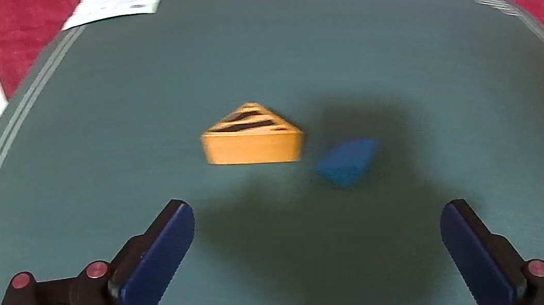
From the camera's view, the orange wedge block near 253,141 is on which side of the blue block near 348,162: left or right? left
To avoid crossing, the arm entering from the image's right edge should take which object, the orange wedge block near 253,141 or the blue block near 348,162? the blue block
